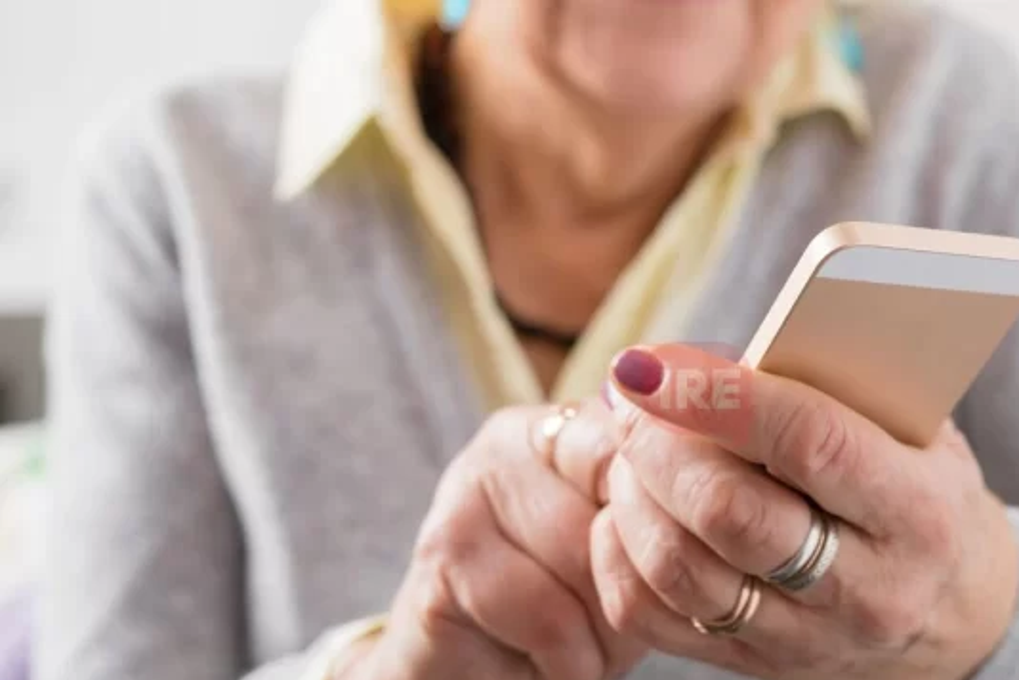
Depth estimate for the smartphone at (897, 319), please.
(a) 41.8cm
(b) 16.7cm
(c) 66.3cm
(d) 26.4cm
a
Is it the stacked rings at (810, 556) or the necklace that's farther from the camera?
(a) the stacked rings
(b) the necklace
b
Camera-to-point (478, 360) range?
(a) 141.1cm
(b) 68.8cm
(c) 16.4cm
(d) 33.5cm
b
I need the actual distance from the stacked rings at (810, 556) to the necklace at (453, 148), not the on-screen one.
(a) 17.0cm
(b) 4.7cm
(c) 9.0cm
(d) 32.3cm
d
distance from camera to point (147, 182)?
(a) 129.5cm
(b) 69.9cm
b
